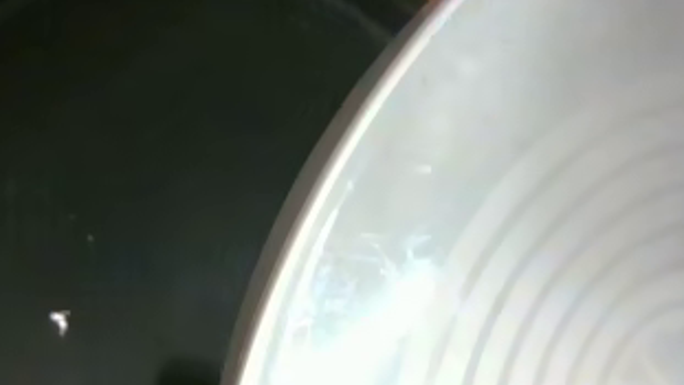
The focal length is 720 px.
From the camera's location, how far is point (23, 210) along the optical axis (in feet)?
0.972

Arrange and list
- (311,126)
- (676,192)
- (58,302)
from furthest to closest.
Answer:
(311,126)
(58,302)
(676,192)

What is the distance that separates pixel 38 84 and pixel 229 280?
0.410ft

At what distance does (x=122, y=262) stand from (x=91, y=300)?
0.071ft

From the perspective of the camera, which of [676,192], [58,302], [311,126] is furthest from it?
[311,126]

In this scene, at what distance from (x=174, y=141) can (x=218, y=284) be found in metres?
0.070

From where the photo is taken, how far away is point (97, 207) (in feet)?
1.015

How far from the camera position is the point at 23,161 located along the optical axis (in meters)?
0.298

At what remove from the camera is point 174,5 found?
0.332 meters

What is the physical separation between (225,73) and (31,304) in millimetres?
140

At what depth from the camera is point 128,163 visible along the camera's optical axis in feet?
1.040

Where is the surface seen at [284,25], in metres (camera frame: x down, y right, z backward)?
(-0.082, -0.029, -0.355)

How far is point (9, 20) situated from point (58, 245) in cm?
10.2

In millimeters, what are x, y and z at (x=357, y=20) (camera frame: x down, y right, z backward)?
(-86, 6, -370)

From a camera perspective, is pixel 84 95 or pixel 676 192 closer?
pixel 676 192

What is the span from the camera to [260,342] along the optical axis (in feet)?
0.292

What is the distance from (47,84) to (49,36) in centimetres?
2.2

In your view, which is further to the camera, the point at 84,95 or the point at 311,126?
the point at 311,126

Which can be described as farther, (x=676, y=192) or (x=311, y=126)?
(x=311, y=126)

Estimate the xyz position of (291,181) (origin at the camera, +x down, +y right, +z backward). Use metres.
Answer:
(-0.005, -0.026, -0.348)

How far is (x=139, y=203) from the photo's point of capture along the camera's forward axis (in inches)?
12.50

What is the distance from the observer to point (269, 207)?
342 mm

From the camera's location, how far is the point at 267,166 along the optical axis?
1.129ft
